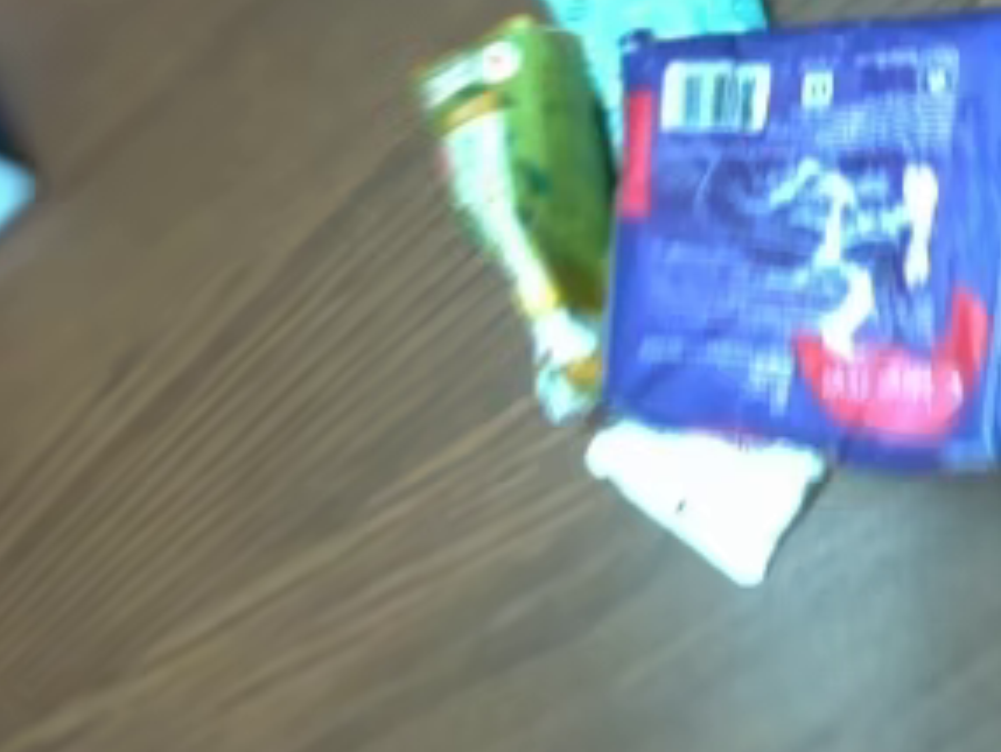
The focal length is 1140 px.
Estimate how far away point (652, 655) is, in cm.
43.2
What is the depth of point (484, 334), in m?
0.46
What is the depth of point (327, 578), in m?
0.48
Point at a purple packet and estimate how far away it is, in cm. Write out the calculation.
Pixel: (841, 173)
Edge pixels: (826, 448), (851, 22)
Apparent size = sqrt((851 - 826)^2 + (448 - 22)^2) = 427 px
Physical size ≈ 12.1 cm
Depth = focal length * physical size / apparent size = 1140 * 12.1 / 427 = 32.3 cm
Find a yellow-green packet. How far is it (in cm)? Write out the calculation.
Pixel: (505, 92)
Edge pixels: (487, 38), (599, 388)
Apparent size = sqrt((599 - 487)^2 + (388 - 38)^2) = 367 px
Physical size ≈ 13.3 cm
Depth = focal length * physical size / apparent size = 1140 * 13.3 / 367 = 41.3 cm
